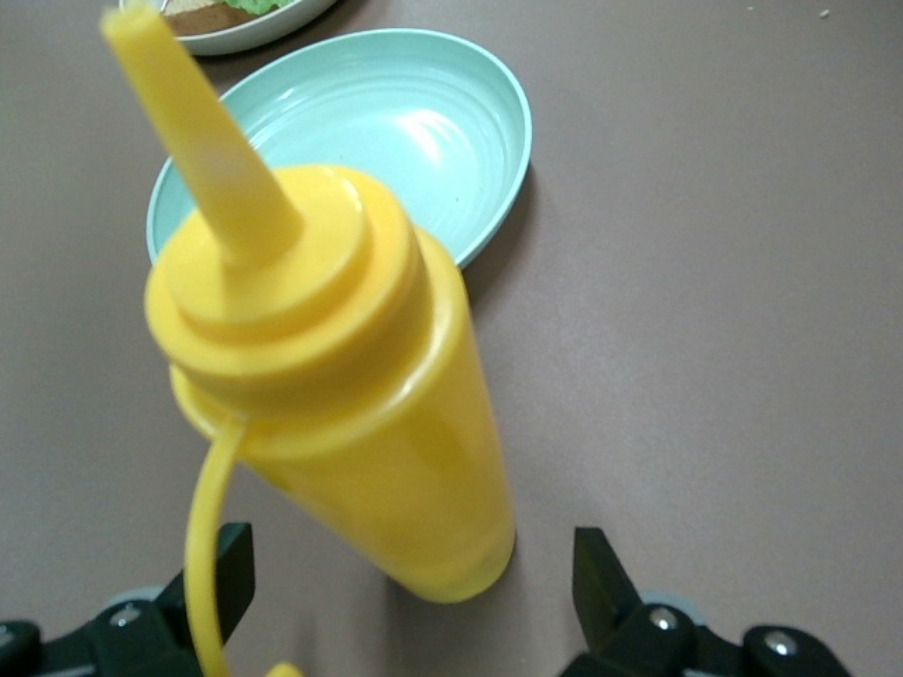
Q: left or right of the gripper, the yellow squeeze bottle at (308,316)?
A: Left
